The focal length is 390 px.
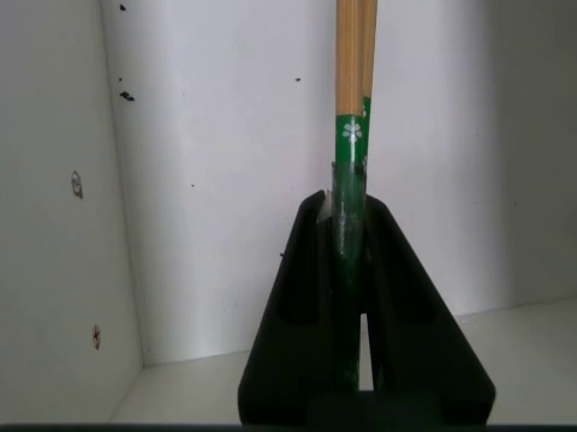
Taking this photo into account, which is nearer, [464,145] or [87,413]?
[87,413]

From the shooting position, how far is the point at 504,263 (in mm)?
237

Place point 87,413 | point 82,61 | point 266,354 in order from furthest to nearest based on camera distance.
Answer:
point 82,61, point 87,413, point 266,354

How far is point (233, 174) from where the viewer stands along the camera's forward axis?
22.5 centimetres

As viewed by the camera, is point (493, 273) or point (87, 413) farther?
point (493, 273)

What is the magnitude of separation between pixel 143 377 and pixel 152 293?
44mm

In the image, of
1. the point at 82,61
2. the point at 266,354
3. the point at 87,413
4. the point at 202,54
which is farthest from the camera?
the point at 202,54

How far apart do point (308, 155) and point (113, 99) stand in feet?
0.367

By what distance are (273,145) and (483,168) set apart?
131 mm

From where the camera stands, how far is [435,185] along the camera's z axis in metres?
0.233

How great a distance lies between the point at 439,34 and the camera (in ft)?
0.756

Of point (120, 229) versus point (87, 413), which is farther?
point (120, 229)

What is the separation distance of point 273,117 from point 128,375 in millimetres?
156

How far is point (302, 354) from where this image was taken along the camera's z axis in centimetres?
7.2

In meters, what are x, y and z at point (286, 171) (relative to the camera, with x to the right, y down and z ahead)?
(-0.001, -0.026, 0.226)

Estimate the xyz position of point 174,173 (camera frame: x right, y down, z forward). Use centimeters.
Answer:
(-6.4, -2.4, 22.5)

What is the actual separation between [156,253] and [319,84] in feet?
0.441

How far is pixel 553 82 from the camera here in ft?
0.774

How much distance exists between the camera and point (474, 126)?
23.4 centimetres

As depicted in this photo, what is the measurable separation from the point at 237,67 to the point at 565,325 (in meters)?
0.235

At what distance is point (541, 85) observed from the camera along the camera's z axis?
0.236 metres

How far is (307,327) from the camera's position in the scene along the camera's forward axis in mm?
77

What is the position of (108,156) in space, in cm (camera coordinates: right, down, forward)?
(-9.2, -3.1, 20.6)
